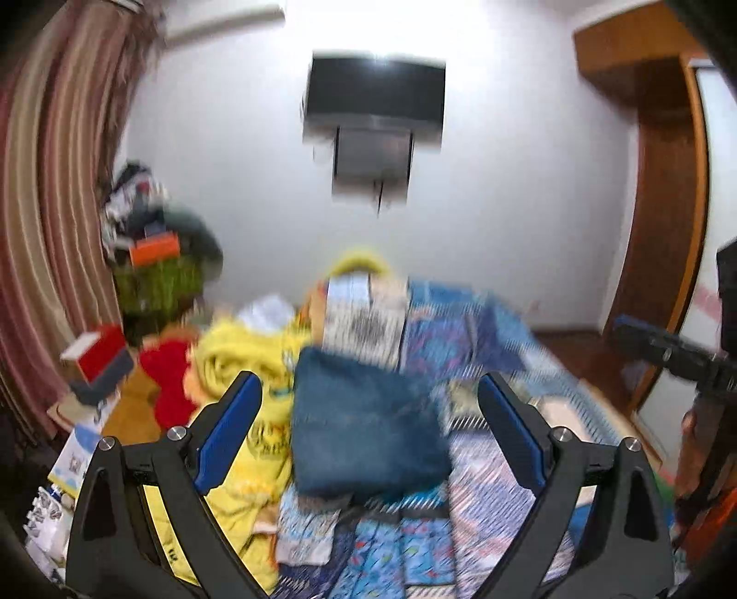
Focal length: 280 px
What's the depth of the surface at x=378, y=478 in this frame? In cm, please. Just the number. 34
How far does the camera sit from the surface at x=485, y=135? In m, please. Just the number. 1.34
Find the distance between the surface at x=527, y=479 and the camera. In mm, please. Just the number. 70
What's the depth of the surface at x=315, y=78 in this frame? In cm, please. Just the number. 114
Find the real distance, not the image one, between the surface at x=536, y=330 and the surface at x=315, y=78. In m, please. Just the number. 2.24
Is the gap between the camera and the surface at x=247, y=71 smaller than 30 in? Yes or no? No.
